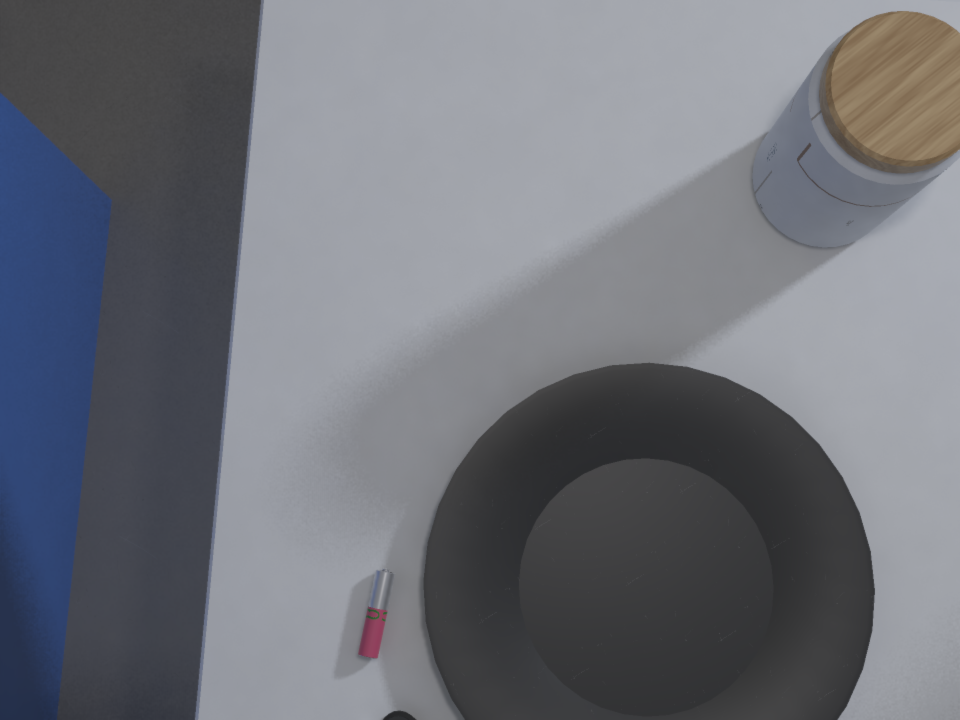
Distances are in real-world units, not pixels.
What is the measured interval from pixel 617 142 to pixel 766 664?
0.940 ft

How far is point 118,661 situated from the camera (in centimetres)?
130.9

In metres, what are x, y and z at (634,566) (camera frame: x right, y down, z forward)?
(0.080, 0.107, 0.700)

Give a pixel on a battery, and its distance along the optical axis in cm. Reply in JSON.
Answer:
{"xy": [376, 613], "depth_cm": 69.0}

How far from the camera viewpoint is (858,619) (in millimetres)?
686

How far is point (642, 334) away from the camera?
722mm

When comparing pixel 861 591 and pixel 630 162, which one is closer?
pixel 861 591

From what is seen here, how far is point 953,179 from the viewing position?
73.4 cm

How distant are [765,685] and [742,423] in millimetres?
134

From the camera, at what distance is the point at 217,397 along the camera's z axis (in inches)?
52.96

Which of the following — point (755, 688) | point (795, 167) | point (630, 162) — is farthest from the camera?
point (630, 162)

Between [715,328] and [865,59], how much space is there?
0.595ft

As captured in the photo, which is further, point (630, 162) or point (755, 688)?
point (630, 162)

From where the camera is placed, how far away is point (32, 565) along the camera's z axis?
120.1 centimetres

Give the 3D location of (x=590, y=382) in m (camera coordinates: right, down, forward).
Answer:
(0.057, 0.012, 0.702)

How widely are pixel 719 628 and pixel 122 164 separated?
2.966 feet

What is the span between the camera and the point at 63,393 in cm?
125.7

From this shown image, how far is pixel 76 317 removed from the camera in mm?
1282
